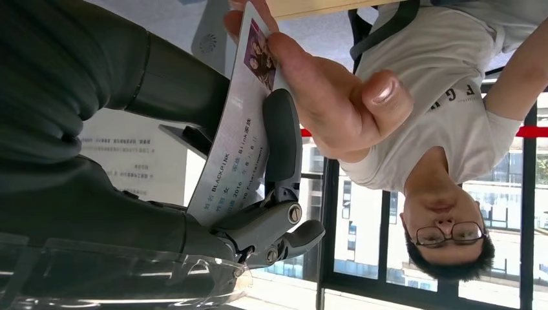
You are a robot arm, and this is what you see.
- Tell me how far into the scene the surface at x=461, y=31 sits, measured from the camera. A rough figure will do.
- About 54 centimetres
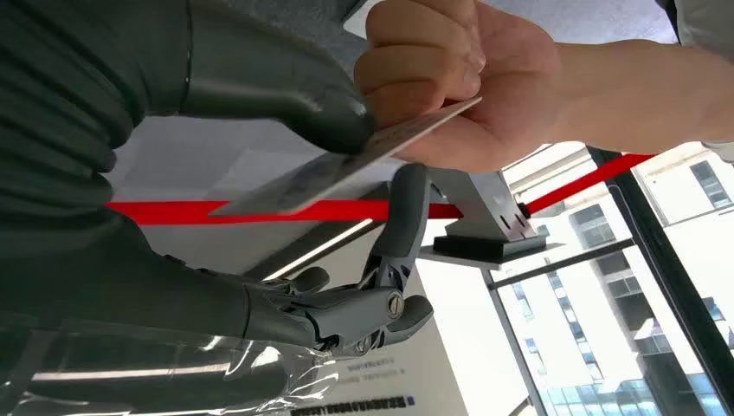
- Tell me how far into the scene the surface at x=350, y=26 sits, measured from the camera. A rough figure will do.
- About 136 centimetres
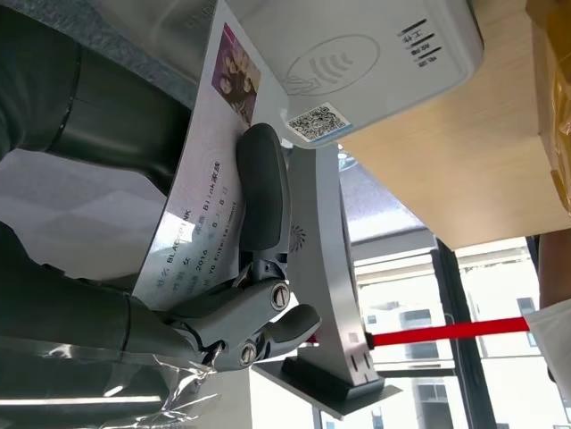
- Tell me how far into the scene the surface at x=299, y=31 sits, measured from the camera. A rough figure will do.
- About 12 centimetres
